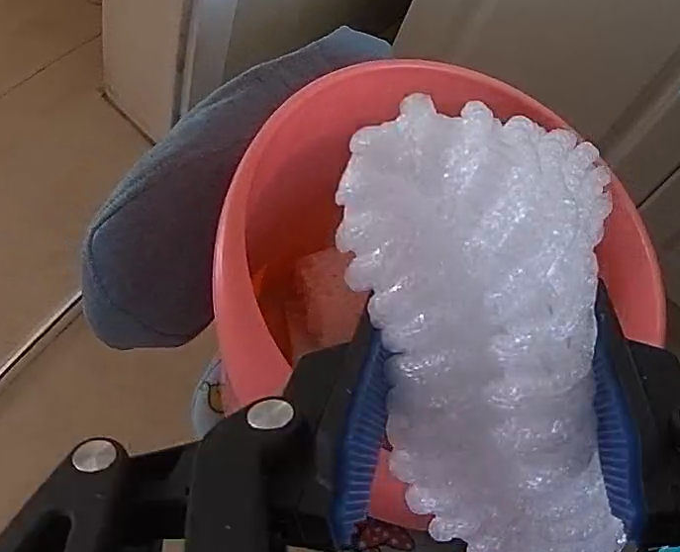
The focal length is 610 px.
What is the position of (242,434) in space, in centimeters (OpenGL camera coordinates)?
(-1.4, -2.3, -8.4)

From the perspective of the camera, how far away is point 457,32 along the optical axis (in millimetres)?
709

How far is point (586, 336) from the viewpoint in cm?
9.8

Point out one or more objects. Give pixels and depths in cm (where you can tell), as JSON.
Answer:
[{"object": "coral-pink plastic bucket", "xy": [281, 194]}, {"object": "pale square scrap", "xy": [326, 303], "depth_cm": 40.0}, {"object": "grey-blue cloth", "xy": [152, 253], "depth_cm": 28.8}]

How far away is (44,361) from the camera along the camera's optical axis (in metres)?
0.673

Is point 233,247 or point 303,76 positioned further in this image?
point 303,76

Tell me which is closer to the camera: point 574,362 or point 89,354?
point 574,362

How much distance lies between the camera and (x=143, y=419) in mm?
677

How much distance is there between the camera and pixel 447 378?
9.8 cm

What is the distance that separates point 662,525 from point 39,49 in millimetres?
1033

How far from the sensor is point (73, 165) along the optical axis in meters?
0.797

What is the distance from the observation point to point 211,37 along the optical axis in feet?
1.724

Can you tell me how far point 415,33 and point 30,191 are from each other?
57.7cm

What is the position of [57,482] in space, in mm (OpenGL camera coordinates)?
(-40, -30, -76)

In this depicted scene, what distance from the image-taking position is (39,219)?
29.53 inches

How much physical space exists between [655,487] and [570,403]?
0.099 feet

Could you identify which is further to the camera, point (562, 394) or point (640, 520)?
point (562, 394)

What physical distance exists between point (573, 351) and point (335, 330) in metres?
0.307
